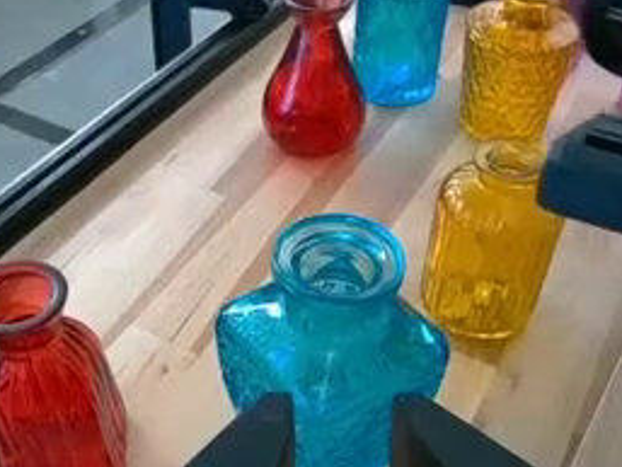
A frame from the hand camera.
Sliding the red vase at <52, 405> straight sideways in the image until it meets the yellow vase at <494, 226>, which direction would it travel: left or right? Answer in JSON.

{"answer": "right"}

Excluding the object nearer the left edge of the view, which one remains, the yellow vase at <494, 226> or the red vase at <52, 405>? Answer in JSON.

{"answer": "the yellow vase"}

